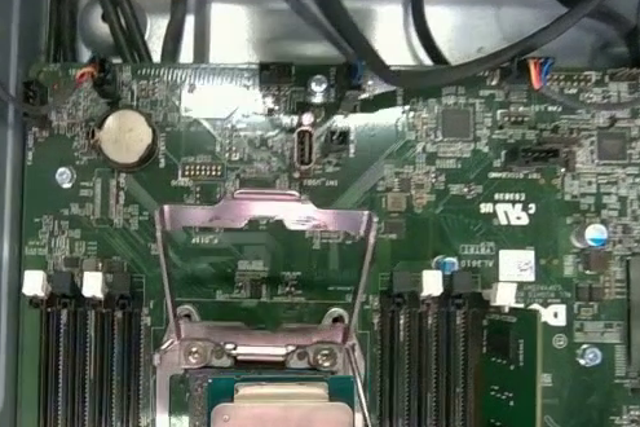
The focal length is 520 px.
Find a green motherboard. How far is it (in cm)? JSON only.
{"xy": [506, 205], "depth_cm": 18.9}
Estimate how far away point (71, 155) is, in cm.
19.3
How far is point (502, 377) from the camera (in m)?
0.168
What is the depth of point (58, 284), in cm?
17.4
